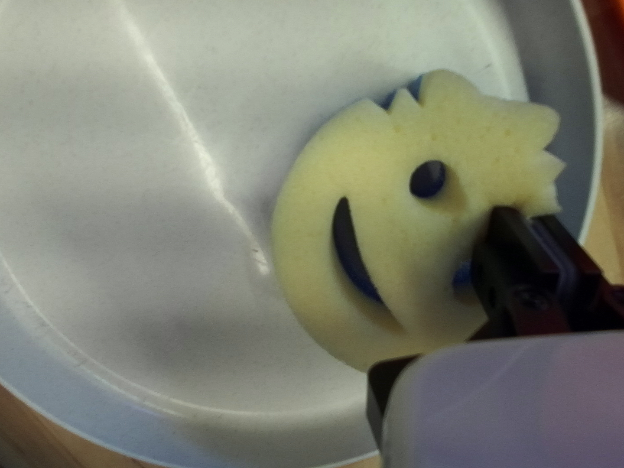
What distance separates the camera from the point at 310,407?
230mm

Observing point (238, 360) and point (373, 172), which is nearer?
point (373, 172)

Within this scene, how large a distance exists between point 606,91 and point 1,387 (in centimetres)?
29.6

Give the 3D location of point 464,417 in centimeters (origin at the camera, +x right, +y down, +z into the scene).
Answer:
(2.2, 2.7, 6.6)

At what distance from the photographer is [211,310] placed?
0.681ft

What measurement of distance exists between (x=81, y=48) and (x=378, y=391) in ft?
0.504

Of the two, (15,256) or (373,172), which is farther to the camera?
(15,256)

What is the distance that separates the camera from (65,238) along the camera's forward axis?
0.634ft

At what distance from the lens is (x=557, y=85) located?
164mm

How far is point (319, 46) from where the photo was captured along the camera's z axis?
16.8cm

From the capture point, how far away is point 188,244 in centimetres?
19.6

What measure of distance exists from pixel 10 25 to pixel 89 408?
0.510 ft

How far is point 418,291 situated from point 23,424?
20.8 centimetres

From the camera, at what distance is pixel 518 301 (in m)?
0.109

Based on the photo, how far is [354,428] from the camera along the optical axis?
0.766 ft

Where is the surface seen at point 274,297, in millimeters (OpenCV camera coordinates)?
(-17, 28, 206)

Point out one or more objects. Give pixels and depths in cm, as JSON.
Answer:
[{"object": "yellow-and-blue sponge", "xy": [387, 207], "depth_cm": 15.2}]

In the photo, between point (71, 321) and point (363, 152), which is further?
point (71, 321)
